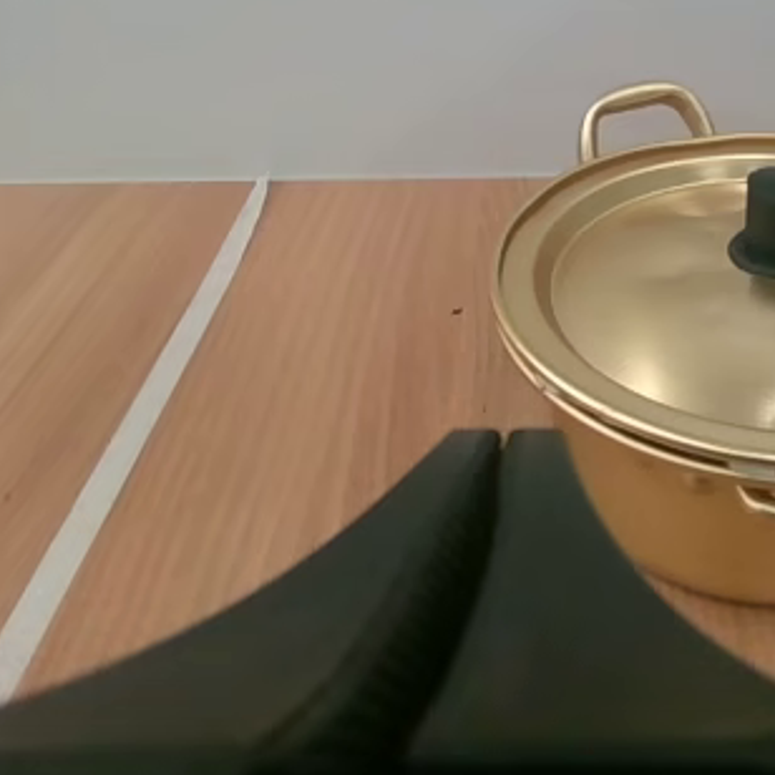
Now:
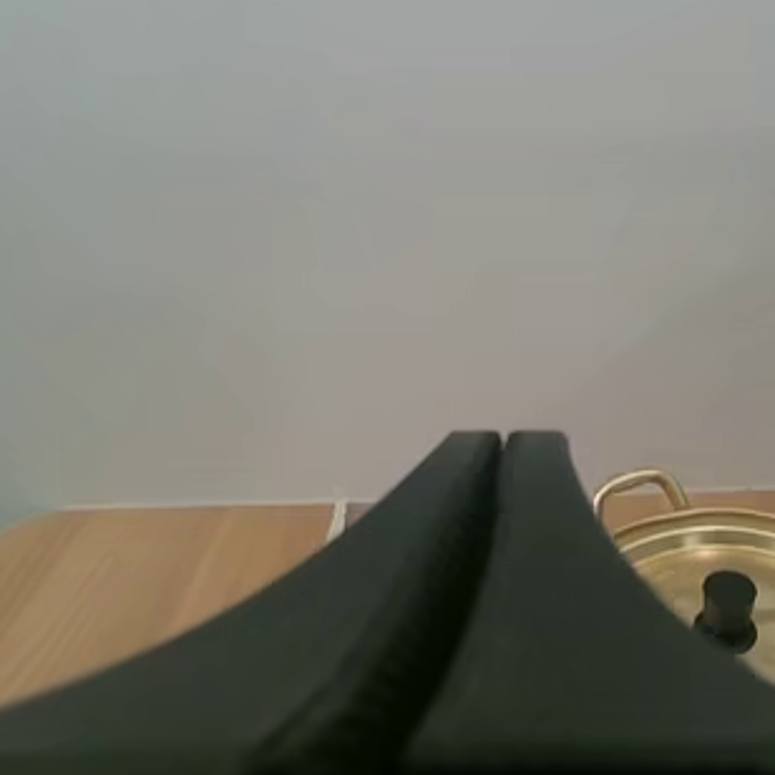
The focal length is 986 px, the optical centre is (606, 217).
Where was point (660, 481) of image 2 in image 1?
[676, 101]
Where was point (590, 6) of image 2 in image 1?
out of view
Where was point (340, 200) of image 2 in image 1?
out of view
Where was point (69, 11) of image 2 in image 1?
out of view
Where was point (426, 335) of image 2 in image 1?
out of view
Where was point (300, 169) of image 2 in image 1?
out of view
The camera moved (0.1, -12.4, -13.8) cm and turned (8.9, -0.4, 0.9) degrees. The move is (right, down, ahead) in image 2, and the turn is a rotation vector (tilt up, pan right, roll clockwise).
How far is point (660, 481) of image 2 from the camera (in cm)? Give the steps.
Match in image 1: (676, 101)
Lens distortion: small
With the camera's turn undone = (676, 101) rotated by (-8.9, 0.4, -0.9) degrees = (682, 254)
Parallax in y = 254 - 481 = -227 px
Pixels from centre = 254 - 217 = 37 px
Depth = (focal length * move down - pixels from centre * move ahead) / parallax = (986 * (-12.4) - 37 * (-13.8)) / (-227) = (-12226.4 - (-510.6)) / (-227) = -11715.8 / (-227) = 51.6 cm
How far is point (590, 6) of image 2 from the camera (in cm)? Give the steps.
Match in image 1: out of view, so can't triangulate
Depth: about 51.9 cm
